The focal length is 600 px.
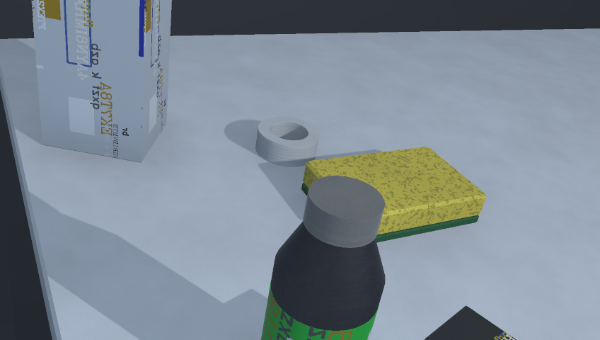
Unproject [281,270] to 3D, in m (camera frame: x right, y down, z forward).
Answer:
(-0.007, 0.040, 0.241)

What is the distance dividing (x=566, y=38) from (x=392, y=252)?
0.693 meters

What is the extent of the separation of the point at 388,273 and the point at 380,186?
6.8 centimetres

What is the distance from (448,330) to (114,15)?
28.6 centimetres

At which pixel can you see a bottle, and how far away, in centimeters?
(329,266), 22.9 centimeters

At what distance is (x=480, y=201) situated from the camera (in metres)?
0.437

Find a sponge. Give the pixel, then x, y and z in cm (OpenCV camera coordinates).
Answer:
[407, 189], at (7.6, 1.4, 42.7)

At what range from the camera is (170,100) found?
0.547 metres

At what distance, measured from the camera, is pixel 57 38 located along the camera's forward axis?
0.406 m

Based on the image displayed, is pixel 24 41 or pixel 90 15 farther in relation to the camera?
pixel 24 41

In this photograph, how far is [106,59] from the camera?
0.411 metres

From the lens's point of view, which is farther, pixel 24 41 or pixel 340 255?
pixel 24 41

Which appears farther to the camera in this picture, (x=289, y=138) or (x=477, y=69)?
(x=477, y=69)

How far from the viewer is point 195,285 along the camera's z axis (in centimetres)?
34.8

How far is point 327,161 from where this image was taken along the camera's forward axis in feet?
1.458

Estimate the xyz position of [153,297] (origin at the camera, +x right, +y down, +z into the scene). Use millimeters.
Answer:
(-81, 71, 335)

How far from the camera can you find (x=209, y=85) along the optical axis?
58.7cm

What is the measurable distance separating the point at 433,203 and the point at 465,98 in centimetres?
28.0

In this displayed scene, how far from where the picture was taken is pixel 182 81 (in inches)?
23.09
